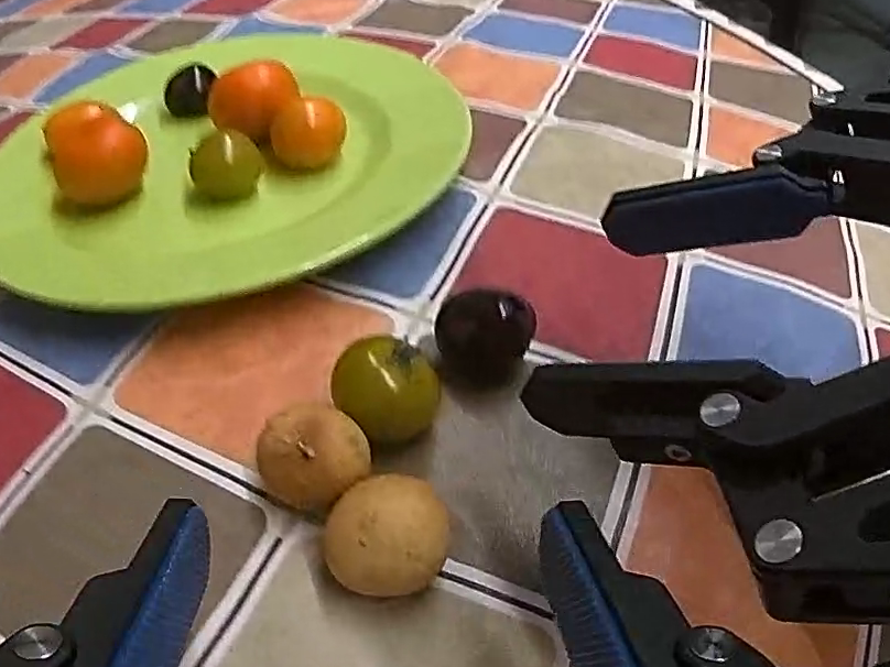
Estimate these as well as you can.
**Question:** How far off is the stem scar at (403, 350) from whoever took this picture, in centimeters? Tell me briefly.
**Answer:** The stem scar at (403, 350) is at a depth of 17.3 cm.

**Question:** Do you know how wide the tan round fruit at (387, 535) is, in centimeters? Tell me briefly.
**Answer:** The width across the tan round fruit at (387, 535) works out to 2.8 cm.

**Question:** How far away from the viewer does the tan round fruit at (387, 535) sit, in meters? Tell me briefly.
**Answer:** The tan round fruit at (387, 535) appears at a camera distance of 0.137 m.

